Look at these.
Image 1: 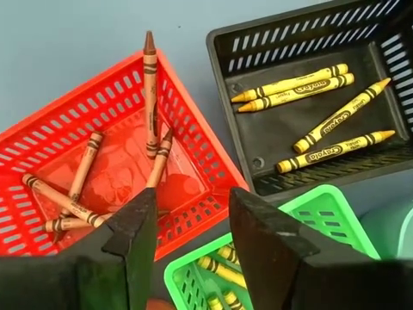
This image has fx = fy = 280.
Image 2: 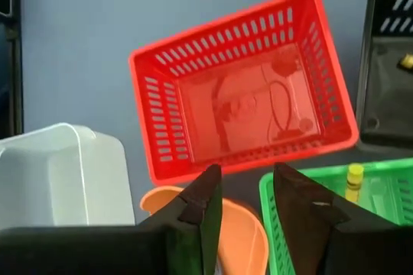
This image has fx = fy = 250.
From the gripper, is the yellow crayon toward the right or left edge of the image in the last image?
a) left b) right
b
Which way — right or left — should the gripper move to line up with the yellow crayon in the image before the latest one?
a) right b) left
a
